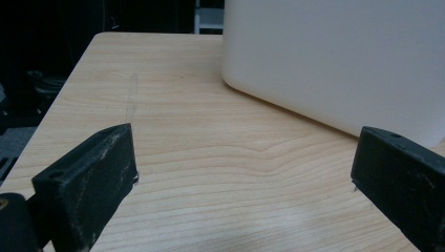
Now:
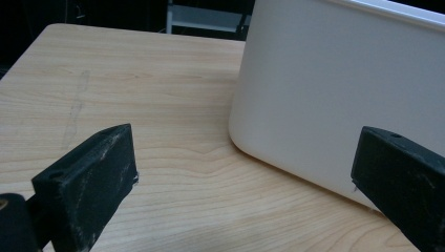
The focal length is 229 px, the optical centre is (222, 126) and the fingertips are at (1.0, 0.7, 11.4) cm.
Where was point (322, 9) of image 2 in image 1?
out of view
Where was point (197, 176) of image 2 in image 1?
[258, 175]
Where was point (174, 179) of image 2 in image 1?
[235, 178]
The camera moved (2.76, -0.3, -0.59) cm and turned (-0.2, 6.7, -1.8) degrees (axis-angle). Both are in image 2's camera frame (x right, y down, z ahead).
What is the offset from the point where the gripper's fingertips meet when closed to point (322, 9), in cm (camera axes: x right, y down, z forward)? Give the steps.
Same point in image 1: out of view, so can't triangulate
Estimated depth ≈ 14.6 cm
Right of the camera = (x − centre x) × depth ÷ focal length = (322 − 222) × 14.6 ÷ 229 = 6.4 cm
Down from the camera = (y − centre y) × depth ÷ focal length = (9 − 126) × 14.6 ÷ 229 = -7.5 cm
Offset = (right, down, depth) − fingertips = (6.4, -7.5, 14.6) − (1.0, 0.7, 11.4) = (5.4, -8.2, 3.2) cm
Between the fingers? no
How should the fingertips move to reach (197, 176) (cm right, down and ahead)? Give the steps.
Same point in image 1: (258, 175)
Lens distortion: small
With the camera's turn undone = (258, 175) rotated by (0.2, -6.7, 1.8) degrees = (229, 174)
Disparity in x = 229 − 197 = 32 px
Pixels from centre = 229 − 222 = 7 px
Depth = (focal length × move right − pixels from centre × move ahead) ÷ disparity = (229 × 2.76 − 7 × (-0.59)) ÷ 32 = (632.04 − (-4.13)) ÷ 32 = 636.17 ÷ 32 = 19.9 cm
Right of the camera = (x − centre x) × depth ÷ focal length = (197 − 222) × 19.9 ÷ 229 = -2.2 cm
Down from the camera = (y − centre y) × depth ÷ focal length = (176 − 126) × 19.9 ÷ 229 = 4.3 cm
Offset = (right, down, depth) − fingertips = (-2.2, 4.3, 19.9) − (1.0, 0.7, 11.4) = (-3.2, 3.6, 8.5) cm
Between the fingers? no
